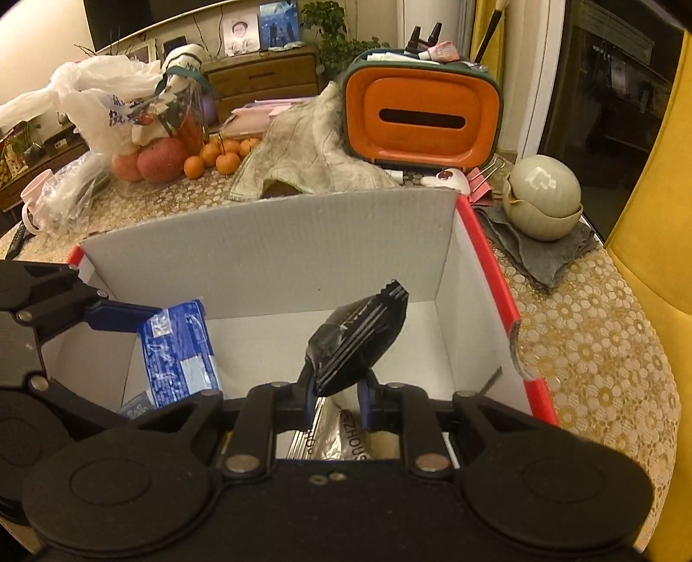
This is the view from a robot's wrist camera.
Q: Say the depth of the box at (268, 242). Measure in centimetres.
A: Roughly 20.2 cm
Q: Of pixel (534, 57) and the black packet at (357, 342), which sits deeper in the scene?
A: Pixel (534, 57)
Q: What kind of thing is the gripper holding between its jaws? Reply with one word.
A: Packet
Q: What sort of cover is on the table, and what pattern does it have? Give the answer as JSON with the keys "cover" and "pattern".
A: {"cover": "tablecloth", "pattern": "floral"}
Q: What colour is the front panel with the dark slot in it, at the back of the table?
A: Bright orange
